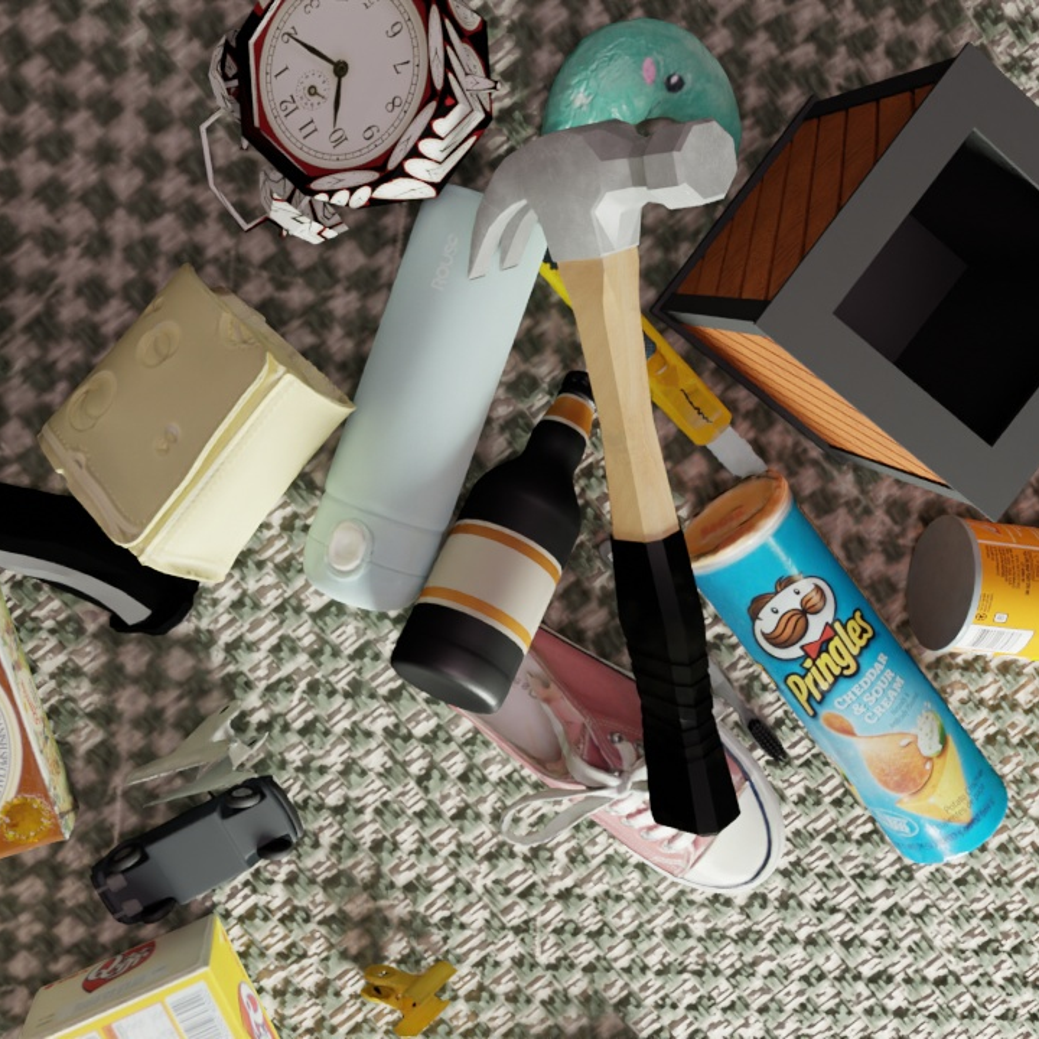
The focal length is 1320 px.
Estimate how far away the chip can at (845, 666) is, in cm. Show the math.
Opposite edges: (717, 495), (981, 844)
Physical size parallel to the image plane: about 23.7 cm
Size in pixels = sqrt((981 - 717)^2 + (844 - 495)^2) = 438 px
Distance = focal length * physical size / size in pixels = 1320 * 23.7 / 438 = 71.4 cm
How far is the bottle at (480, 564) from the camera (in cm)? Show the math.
Opposite edges: (586, 377), (437, 700)
Physical size parallel to the image plane: about 17.8 cm
Size in pixels = sqrt((586 - 437)^2 + (700 - 377)^2) = 356 px
Distance = focal length * physical size / size in pixels = 1320 * 17.8 / 356 = 66.0 cm
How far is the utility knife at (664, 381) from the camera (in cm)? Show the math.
Opposite edges: (551, 261), (745, 477)
Physical size parallel to the image plane: about 15.4 cm
Size in pixels = sqrt((745 - 551)^2 + (477 - 261)^2) = 290 px
Distance = focal length * physical size / size in pixels = 1320 * 15.4 / 290 = 70.1 cm
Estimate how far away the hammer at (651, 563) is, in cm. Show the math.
Opposite edges: (670, 120), (665, 827)
Physical size parallel to the image plane: about 31.9 cm
Size in pixels = sqrt((670 - 665)^2 + (827 - 120)^2) = 707 px
Distance = focal length * physical size / size in pixels = 1320 * 31.9 / 707 = 59.6 cm
